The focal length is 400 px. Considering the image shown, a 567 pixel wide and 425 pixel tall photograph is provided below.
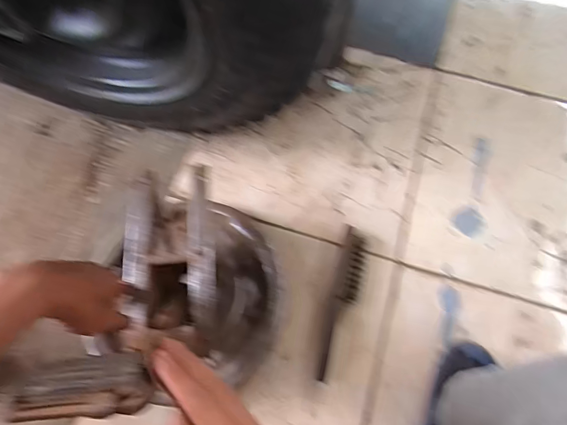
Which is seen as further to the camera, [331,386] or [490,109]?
[490,109]

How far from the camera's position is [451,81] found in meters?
0.77

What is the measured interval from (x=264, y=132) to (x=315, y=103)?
11.1cm

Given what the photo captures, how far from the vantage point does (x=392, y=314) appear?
0.64 meters

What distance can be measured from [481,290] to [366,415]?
10.57 inches

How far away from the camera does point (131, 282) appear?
495 millimetres

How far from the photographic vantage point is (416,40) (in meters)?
0.81

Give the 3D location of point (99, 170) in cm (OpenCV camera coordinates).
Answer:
(-32.9, -7.5, 72.0)

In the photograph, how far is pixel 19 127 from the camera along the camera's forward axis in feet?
2.43

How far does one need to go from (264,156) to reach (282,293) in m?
0.26

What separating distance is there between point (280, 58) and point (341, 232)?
312mm

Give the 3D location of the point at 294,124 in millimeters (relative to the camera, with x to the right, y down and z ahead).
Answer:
(20, -165, 753)

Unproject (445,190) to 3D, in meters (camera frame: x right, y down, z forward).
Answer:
(0.278, -0.038, 0.695)

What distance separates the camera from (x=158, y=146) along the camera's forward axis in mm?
728

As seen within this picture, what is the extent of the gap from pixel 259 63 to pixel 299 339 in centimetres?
40.2

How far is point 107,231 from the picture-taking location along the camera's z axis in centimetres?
66.9

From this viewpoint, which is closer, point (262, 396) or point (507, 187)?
point (262, 396)

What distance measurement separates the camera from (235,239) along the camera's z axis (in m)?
0.64

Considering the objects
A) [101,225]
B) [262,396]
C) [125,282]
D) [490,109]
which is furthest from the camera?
[490,109]

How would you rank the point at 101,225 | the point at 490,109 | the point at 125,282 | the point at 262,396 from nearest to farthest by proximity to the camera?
1. the point at 125,282
2. the point at 262,396
3. the point at 101,225
4. the point at 490,109

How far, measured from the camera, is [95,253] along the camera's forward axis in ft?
2.12

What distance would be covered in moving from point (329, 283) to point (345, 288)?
0.03m

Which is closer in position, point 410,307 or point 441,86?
point 410,307
